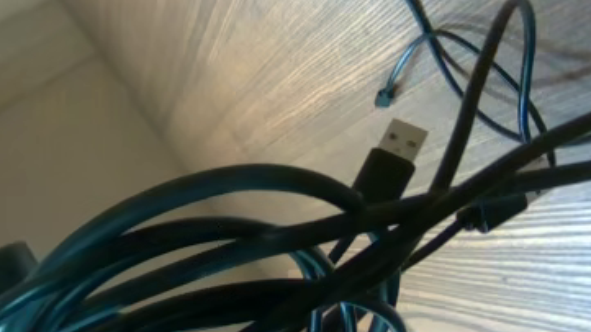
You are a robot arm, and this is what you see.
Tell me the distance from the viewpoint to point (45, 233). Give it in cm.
Approximately 74.9 centimetres.
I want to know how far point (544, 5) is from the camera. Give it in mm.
Approximately 258 millimetres.
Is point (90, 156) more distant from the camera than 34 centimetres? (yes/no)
Yes.
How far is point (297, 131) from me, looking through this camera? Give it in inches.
Approximately 19.6 inches.
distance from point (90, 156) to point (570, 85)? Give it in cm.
Approximately 68.4 centimetres.
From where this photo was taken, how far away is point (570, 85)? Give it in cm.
Approximately 27.4 centimetres.
